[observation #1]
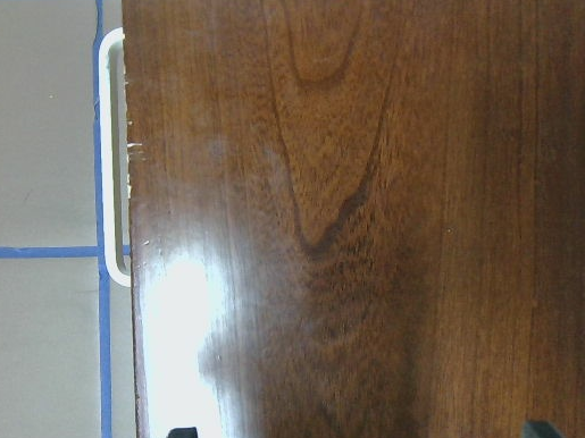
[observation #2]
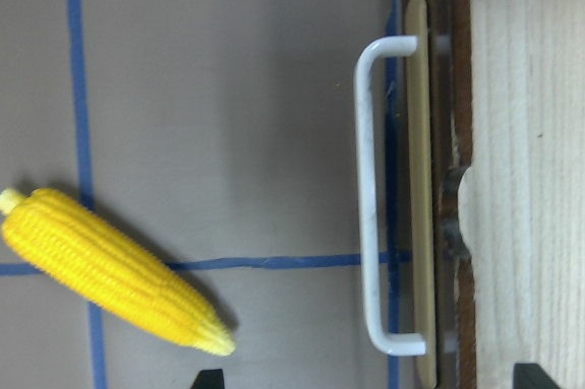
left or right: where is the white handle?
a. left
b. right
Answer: b. right
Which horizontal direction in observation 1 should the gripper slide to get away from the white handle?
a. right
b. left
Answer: a. right
